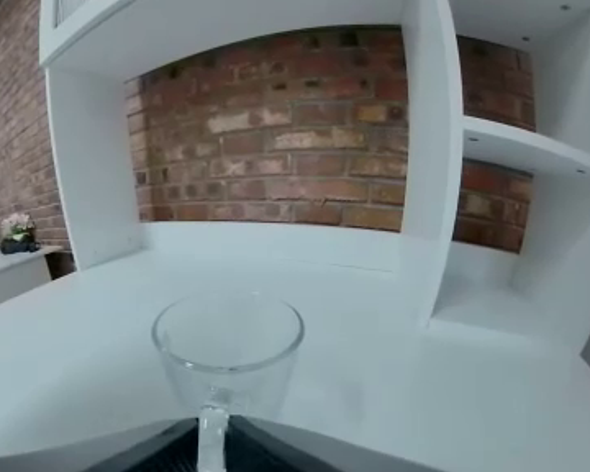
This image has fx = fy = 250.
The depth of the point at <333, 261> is 56 centimeters.
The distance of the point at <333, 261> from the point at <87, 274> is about 56 centimeters.
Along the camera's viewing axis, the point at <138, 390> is 16 centimeters out.
